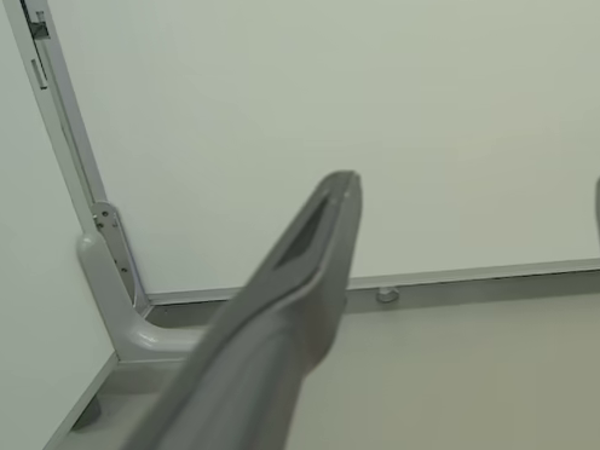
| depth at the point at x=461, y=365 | 82.1 centimeters |
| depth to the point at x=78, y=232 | 80.4 centimeters |
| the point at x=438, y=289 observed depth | 97.6 centimeters |
